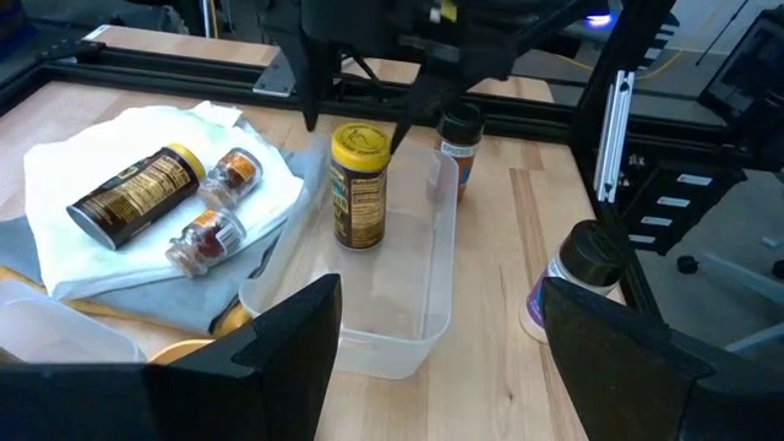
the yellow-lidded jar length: 12cm
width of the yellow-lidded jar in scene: 5cm
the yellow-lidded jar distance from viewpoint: 32cm
